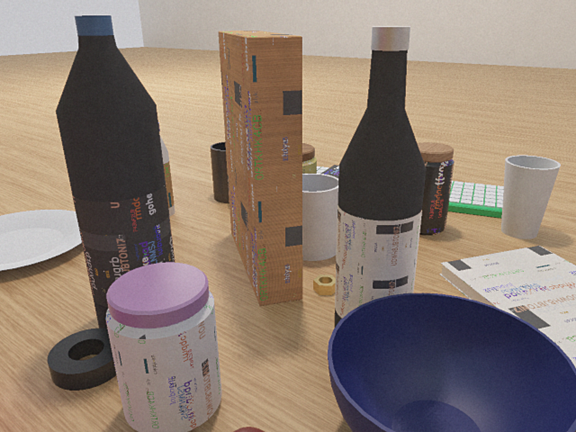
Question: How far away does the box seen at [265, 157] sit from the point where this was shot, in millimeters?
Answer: 485 mm

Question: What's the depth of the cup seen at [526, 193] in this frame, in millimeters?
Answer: 673 mm

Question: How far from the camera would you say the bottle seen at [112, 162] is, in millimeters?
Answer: 423 mm

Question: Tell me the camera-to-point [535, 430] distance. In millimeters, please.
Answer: 347 mm

